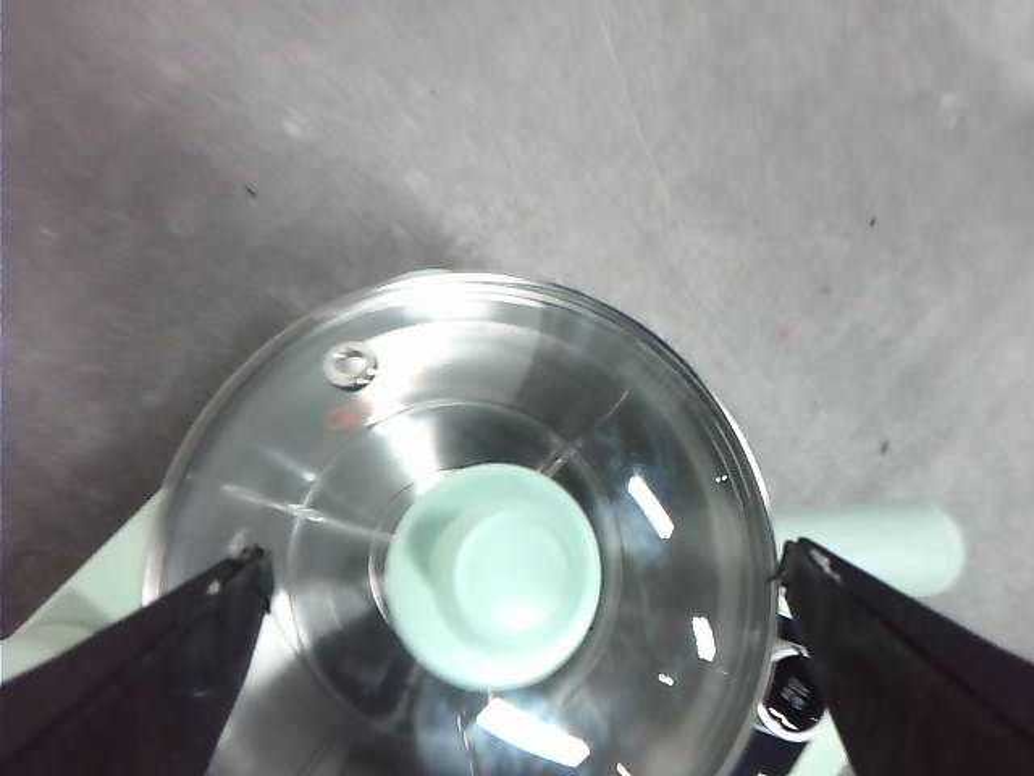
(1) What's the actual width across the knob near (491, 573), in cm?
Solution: Around 5 cm.
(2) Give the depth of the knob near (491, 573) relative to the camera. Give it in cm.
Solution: Around 14 cm.
